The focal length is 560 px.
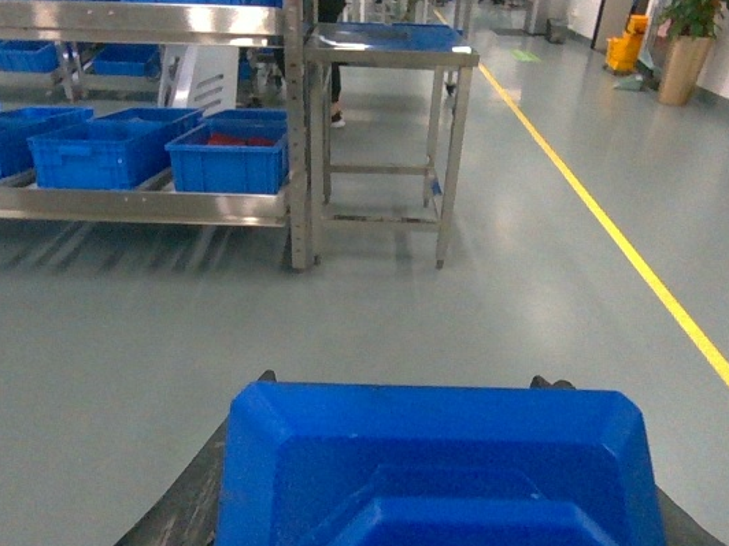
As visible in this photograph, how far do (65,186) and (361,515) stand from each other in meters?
2.042

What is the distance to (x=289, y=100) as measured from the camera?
1.706 metres

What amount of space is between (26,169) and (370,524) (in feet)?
7.557

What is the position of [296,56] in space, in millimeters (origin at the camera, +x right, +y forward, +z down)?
(-205, 1662, -654)

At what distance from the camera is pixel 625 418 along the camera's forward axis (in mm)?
65

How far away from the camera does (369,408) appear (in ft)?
0.211

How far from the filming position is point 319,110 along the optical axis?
72.59 inches

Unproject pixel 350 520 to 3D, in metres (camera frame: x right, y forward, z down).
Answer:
(-0.002, 0.061, 0.028)

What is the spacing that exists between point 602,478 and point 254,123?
222.2 centimetres

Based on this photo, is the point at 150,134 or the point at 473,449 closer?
the point at 473,449

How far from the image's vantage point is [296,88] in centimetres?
169.5

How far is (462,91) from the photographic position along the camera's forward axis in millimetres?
1795

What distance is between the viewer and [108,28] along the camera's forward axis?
1.500m

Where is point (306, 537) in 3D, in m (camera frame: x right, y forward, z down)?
(-0.006, 0.061, 0.029)

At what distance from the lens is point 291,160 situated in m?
1.851

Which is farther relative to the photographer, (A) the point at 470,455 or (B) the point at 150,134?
(B) the point at 150,134

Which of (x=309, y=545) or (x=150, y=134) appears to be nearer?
(x=309, y=545)

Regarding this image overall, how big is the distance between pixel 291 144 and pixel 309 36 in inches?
17.21

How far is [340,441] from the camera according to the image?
6.2 cm
